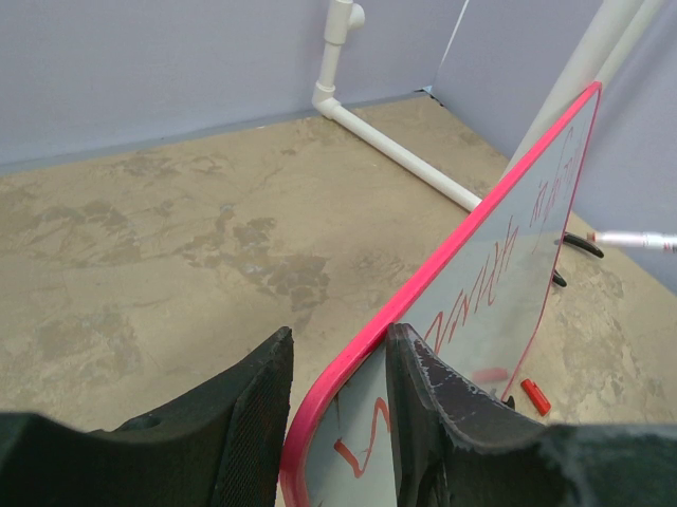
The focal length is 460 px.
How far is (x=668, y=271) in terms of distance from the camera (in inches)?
29.42

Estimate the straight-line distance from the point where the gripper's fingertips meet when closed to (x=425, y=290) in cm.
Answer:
3.8

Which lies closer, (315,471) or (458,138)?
(315,471)

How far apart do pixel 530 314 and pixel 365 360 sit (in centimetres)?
30.9

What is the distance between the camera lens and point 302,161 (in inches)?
26.88

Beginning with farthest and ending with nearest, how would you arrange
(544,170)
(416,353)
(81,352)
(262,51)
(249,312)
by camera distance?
(262,51) > (249,312) > (81,352) > (544,170) > (416,353)

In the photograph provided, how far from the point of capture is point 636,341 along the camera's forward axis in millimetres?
600

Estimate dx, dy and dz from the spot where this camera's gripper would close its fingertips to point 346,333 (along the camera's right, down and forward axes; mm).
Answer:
(7, 61, 348)

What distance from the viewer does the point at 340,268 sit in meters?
0.558

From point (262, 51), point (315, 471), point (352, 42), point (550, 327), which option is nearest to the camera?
point (315, 471)

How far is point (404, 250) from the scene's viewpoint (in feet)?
1.994

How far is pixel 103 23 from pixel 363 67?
0.437 metres

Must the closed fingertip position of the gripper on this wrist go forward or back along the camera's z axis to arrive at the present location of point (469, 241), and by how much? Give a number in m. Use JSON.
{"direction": "forward", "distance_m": 0.047}

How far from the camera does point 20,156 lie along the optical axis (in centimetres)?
56.8

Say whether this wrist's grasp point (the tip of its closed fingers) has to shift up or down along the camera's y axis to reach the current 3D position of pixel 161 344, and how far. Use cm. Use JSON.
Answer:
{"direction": "down", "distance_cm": 6.1}

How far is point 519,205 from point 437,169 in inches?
20.66

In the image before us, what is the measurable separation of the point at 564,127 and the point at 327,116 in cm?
52.7

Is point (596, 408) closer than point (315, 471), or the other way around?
point (315, 471)

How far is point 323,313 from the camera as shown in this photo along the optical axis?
0.507 metres

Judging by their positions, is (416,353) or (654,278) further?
(654,278)

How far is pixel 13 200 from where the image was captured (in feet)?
1.677

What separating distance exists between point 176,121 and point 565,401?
634 mm

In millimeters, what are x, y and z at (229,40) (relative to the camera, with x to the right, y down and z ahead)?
(-149, -293, 636)

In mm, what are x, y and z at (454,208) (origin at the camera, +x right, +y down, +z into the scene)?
(181, -70, 698)

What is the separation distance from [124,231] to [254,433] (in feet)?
1.579

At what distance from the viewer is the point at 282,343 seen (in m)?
0.127

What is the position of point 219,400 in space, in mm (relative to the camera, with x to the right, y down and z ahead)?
(-22, 28, 87)
